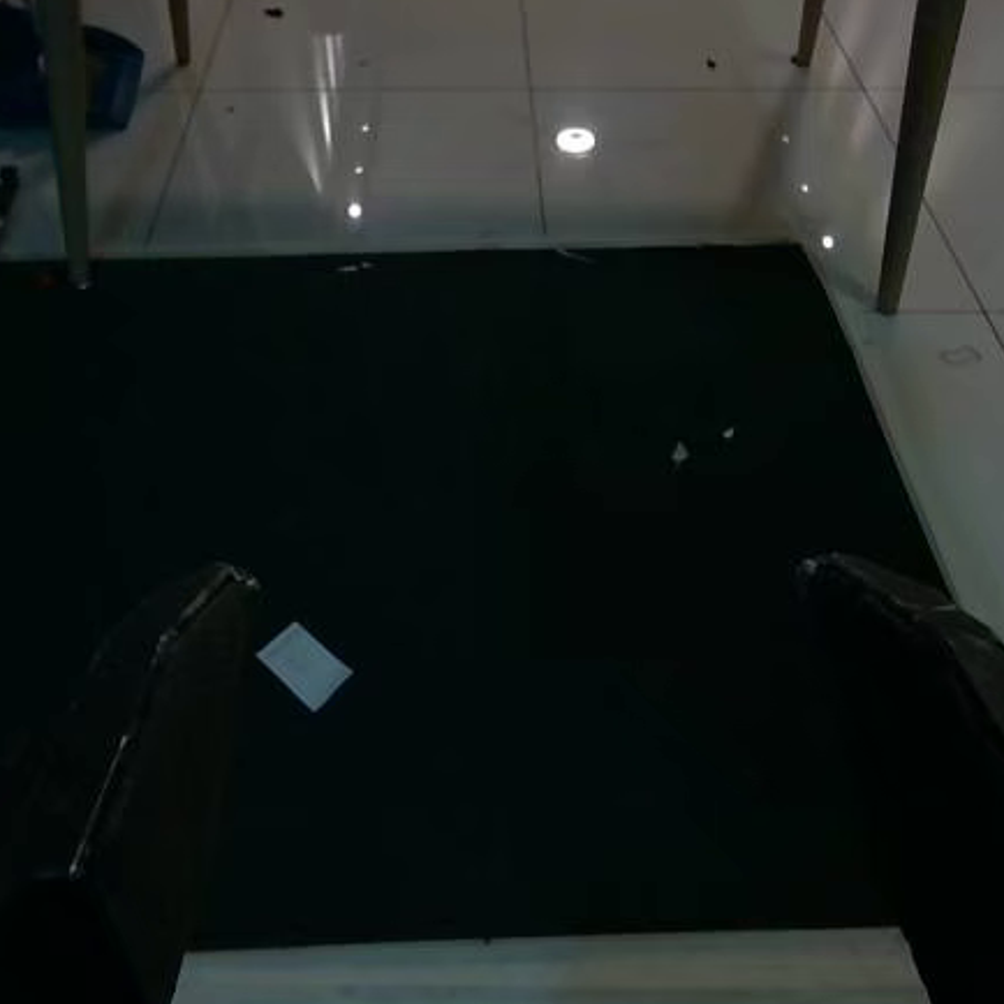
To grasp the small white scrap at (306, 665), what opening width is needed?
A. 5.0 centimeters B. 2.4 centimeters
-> A
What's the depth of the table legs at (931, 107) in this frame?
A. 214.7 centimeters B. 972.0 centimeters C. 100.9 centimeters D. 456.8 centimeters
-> C
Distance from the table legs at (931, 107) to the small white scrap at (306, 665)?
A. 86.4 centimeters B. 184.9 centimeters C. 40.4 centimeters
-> A
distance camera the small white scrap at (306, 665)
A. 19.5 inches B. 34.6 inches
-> B
